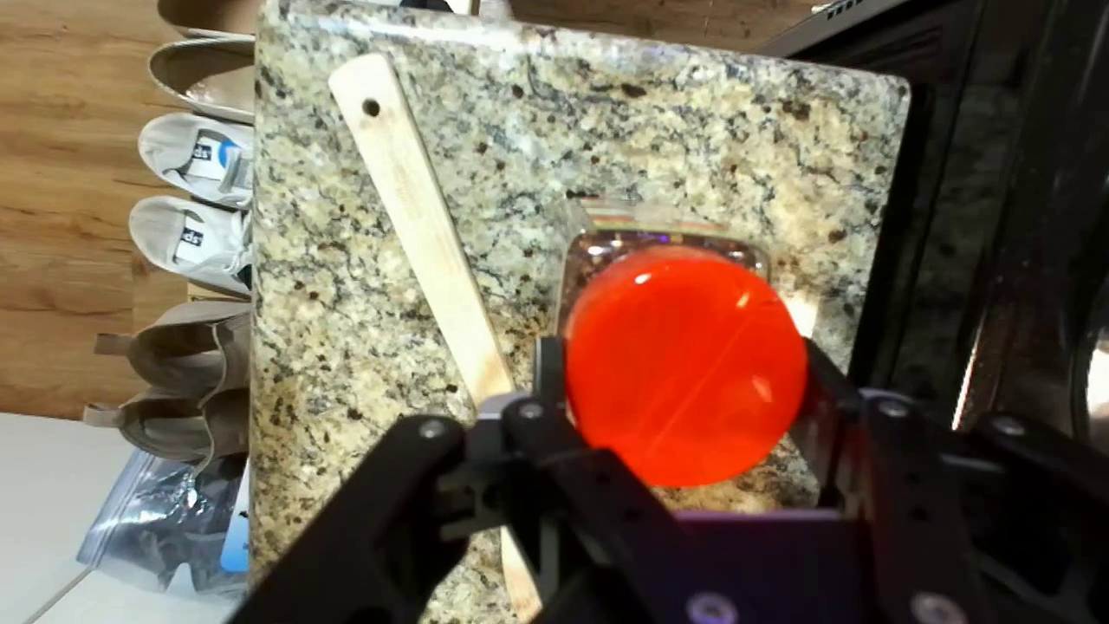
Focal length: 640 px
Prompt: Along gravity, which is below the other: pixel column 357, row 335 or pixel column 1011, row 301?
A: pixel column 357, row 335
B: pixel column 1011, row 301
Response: A

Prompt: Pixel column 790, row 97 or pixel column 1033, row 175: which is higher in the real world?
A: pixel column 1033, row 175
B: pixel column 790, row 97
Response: A

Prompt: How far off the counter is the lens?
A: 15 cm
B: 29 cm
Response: B

